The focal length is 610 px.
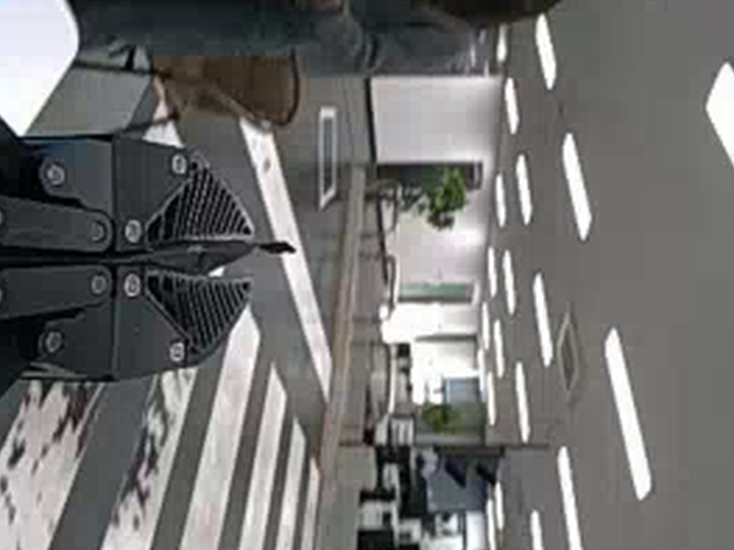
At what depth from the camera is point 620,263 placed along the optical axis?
14.825 ft

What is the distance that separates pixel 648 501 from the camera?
3932mm

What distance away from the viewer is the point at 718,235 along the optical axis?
2932 millimetres

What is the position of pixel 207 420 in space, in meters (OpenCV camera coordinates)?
(-0.831, 0.769, 3.374)

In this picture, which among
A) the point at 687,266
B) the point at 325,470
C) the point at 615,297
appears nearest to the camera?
the point at 687,266

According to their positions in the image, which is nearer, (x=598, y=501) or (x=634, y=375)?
(x=634, y=375)

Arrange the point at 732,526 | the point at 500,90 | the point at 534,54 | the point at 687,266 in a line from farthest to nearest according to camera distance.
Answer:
the point at 500,90 > the point at 534,54 > the point at 687,266 > the point at 732,526

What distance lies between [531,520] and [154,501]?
654.8 cm

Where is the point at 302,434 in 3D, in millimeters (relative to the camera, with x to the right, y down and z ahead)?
(-563, 1444, 5681)

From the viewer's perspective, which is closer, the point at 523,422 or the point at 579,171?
the point at 579,171

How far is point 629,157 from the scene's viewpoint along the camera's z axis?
432.7 centimetres

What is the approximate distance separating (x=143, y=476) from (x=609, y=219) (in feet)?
12.739

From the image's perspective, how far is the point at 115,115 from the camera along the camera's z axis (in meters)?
2.501

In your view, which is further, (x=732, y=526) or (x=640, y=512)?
(x=640, y=512)

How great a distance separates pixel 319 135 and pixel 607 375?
4.009 metres

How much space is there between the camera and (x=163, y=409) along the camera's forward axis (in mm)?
2855

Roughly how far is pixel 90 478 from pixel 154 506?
1.801ft

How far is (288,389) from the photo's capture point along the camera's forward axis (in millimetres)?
5135

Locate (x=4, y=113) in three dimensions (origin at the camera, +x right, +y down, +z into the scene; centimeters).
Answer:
(-40.0, -18.1, 71.8)

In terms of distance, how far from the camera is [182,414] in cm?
308.2

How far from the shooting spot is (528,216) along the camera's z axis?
26.522ft

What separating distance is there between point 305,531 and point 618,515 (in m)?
2.748

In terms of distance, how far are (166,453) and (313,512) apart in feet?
11.826
